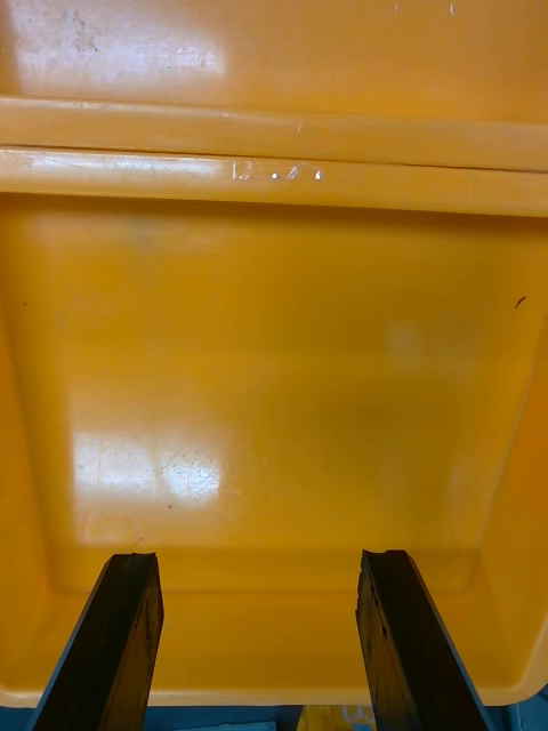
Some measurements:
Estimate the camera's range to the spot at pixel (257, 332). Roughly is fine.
About 10 inches.
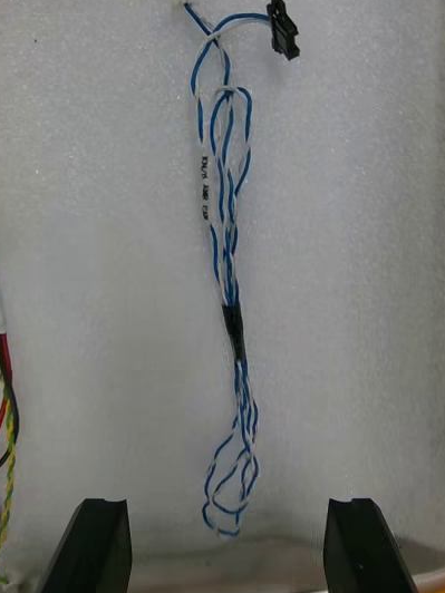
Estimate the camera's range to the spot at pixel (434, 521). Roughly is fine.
About 7 inches.
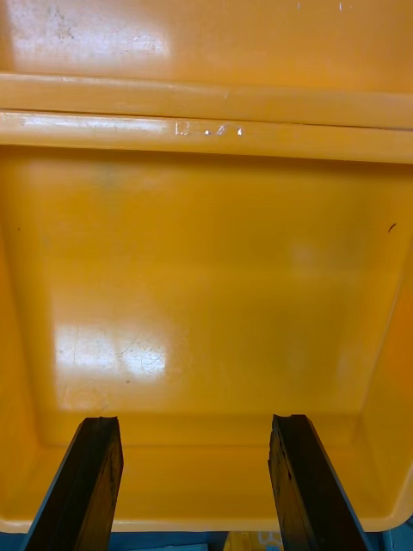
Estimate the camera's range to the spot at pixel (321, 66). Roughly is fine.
About 8 inches.
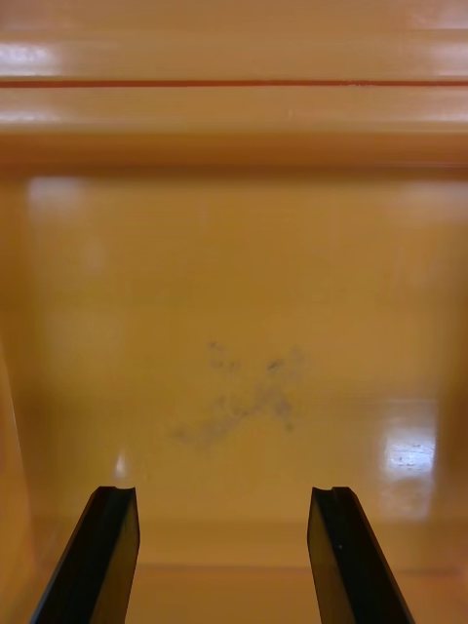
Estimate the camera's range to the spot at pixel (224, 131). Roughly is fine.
About 5 inches.
